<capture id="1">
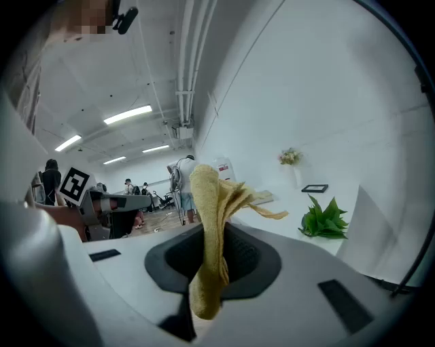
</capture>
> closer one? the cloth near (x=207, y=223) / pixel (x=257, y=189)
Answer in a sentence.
Of the cloth near (x=207, y=223) and pixel (x=257, y=189), the lower depth value goes to the cloth near (x=207, y=223).
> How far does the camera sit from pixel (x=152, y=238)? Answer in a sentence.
From where the picture was taken, pixel (x=152, y=238) is about 60 mm away.
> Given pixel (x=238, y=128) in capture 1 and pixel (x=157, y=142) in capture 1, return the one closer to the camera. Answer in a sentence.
Weighing pixel (x=238, y=128) in capture 1 against pixel (x=157, y=142) in capture 1 for camera distance, the nearer is pixel (x=238, y=128) in capture 1.
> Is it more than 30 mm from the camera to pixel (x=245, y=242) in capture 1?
Yes.
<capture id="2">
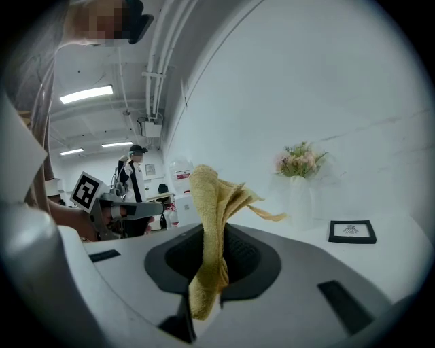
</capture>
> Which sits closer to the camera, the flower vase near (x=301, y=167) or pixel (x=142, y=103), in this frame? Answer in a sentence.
Looking at the flower vase near (x=301, y=167) and pixel (x=142, y=103), what sits nearer the lens is the flower vase near (x=301, y=167).
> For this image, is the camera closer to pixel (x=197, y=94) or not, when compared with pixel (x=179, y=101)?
Yes.
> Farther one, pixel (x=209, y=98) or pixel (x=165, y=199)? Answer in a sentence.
Ranking pixel (x=209, y=98) and pixel (x=165, y=199) by depth, the farther comes out as pixel (x=165, y=199).
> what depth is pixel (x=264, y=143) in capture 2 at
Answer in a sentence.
The photo places pixel (x=264, y=143) in capture 2 at a depth of 477 mm.
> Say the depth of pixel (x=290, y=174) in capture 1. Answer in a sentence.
Measured from the camera, pixel (x=290, y=174) in capture 1 is 684 mm away.
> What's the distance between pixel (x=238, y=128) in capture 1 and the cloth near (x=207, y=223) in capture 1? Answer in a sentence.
Taking depth into account, pixel (x=238, y=128) in capture 1 and the cloth near (x=207, y=223) in capture 1 are 1438 mm apart.
